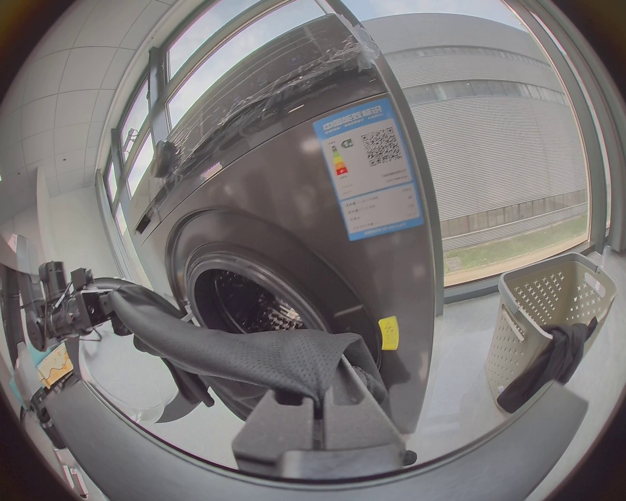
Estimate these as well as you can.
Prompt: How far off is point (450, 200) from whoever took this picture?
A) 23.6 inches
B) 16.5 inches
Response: A)

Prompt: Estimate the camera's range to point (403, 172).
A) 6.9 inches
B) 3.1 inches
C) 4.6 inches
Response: C)

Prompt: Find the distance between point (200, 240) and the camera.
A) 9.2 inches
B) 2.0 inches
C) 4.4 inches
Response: A)

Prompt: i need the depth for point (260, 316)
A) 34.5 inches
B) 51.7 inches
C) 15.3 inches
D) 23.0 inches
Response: D)

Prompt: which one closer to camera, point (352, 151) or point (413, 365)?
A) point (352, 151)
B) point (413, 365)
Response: A)

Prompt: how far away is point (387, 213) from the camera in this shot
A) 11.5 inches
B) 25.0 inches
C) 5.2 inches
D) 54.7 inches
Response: C)

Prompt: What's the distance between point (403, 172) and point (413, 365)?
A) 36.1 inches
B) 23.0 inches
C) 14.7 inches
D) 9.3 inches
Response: D)

